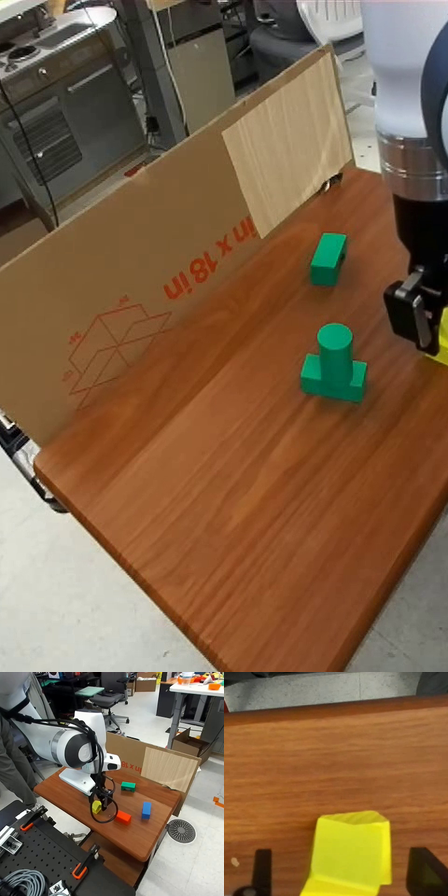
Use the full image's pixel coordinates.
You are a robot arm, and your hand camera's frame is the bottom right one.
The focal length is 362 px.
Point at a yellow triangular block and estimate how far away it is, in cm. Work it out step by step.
Pixel: (348, 853)
Endpoints: (312, 850), (391, 868)
Size in pixels = √((391 − 312)² + (868 − 850)²) = 81 px
Actual size ≈ 3.7 cm
Distance from the camera = focal length × actual size ÷ size in pixels = 362 × 3.7 ÷ 81 = 16.5 cm
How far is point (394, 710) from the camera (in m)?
0.183
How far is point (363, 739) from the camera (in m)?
0.186
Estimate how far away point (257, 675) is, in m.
0.693
